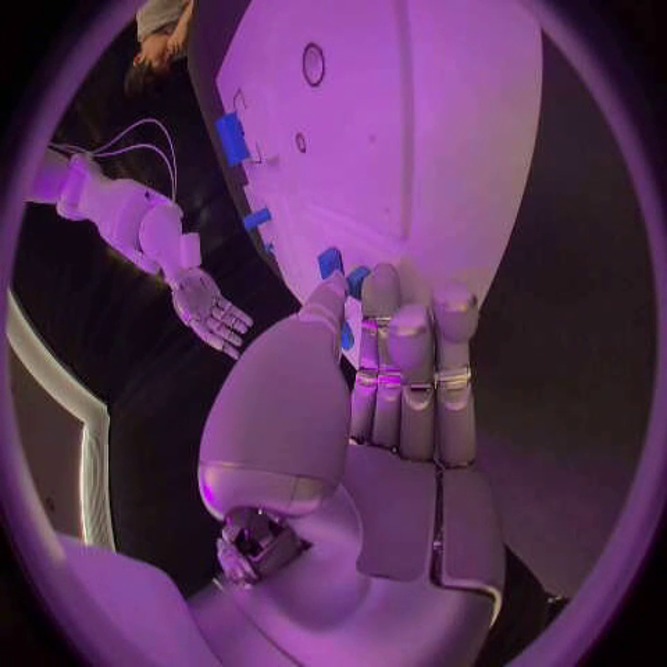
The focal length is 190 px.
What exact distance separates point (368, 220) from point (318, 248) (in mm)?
84

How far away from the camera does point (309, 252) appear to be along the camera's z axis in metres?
0.210

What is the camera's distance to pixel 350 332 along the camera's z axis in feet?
0.797

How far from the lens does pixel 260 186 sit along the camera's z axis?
0.744ft

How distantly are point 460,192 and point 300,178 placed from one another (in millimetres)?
131

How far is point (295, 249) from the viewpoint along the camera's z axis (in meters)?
0.239

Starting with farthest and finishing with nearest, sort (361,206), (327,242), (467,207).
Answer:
(327,242) > (361,206) > (467,207)

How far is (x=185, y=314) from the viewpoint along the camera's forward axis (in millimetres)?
268

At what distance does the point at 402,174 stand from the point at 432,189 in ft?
0.054

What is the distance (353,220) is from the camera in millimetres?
123

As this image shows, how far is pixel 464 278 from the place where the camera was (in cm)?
8.3

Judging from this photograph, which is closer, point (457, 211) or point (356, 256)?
point (457, 211)

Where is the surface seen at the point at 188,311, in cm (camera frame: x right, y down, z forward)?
(-25.9, -2.9, 27.3)

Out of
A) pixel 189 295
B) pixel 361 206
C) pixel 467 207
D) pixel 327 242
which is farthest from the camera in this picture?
pixel 189 295

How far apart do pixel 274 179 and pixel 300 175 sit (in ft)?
0.223

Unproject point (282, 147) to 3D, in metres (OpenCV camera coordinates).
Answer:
(-0.048, -0.136, 0.137)

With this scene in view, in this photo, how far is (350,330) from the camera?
24.1cm

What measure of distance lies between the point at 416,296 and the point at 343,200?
0.073 meters

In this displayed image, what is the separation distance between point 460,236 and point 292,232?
19.4 centimetres

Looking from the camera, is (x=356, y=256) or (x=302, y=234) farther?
(x=302, y=234)

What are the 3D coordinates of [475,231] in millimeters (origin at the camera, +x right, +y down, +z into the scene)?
(64, -37, 66)

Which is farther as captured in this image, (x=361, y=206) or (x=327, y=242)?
(x=327, y=242)

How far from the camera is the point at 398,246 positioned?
0.357 ft
